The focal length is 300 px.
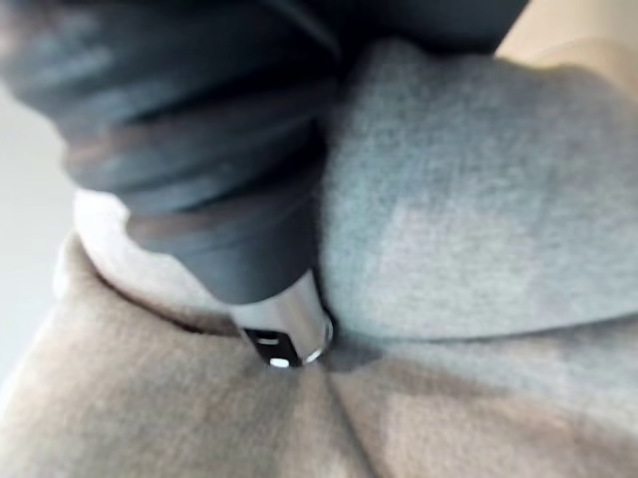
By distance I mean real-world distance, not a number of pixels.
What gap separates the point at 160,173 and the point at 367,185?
0.134 ft

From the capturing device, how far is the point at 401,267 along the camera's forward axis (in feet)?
0.232

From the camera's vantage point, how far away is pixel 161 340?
0.086 metres

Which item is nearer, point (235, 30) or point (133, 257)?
point (235, 30)

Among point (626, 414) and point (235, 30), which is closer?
point (235, 30)

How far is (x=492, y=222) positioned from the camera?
2.50 inches

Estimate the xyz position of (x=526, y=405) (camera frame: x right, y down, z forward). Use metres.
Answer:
(0.053, 0.038, 0.075)

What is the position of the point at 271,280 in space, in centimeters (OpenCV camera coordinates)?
(-0.9, 0.7, 6.8)

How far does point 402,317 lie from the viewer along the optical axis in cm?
7.6

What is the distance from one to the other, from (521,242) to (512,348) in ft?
0.095

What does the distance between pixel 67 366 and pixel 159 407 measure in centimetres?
2.8

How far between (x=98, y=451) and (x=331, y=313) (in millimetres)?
63

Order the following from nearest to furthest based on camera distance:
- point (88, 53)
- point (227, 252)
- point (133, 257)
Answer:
point (88, 53), point (227, 252), point (133, 257)

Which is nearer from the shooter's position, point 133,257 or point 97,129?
point 97,129

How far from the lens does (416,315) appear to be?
0.074 m

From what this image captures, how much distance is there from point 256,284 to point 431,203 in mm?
42

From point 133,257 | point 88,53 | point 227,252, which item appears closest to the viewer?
point 88,53

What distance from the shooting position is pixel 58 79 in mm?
44

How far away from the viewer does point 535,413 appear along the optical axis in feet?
0.242

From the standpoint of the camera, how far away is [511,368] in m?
0.075

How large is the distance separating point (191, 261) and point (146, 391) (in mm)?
41

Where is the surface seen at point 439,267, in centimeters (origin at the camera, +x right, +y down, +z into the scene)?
(2.9, 0.4, 6.9)

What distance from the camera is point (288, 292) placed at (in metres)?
0.071
